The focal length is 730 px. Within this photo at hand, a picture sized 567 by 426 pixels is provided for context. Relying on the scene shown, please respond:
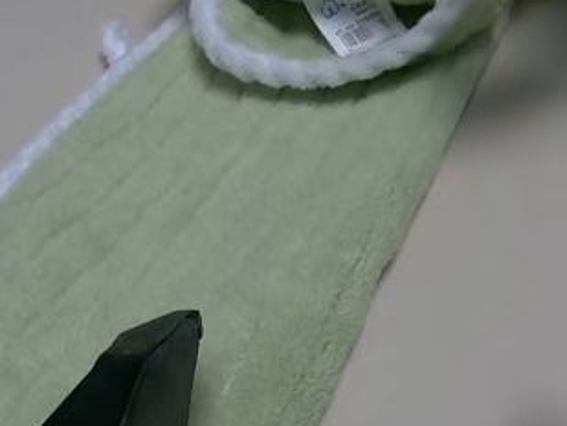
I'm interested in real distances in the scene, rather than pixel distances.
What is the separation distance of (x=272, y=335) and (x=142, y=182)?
74 millimetres

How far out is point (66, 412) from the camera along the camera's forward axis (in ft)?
0.290

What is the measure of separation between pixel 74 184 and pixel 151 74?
0.056 meters

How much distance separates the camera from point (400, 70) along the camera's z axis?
24.8cm

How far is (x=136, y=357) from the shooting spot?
9.9cm

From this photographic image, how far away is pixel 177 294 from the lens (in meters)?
0.194

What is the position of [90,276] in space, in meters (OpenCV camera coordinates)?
(-0.053, 0.018, 0.204)

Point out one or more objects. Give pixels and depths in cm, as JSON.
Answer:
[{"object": "small label", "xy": [355, 21], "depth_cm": 24.7}]

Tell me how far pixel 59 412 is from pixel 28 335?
4.38 inches

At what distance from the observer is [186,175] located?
0.229m

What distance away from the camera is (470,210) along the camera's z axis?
212mm

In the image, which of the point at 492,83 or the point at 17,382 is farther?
the point at 492,83

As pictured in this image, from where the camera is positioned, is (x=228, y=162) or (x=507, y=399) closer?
(x=507, y=399)

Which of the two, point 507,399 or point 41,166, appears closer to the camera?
point 507,399

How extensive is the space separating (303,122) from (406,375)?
0.097 metres

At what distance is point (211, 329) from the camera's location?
18.5 centimetres

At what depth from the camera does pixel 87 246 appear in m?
0.213

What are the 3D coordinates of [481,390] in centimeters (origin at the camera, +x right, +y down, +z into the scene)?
(4.8, 4.3, 17.0)
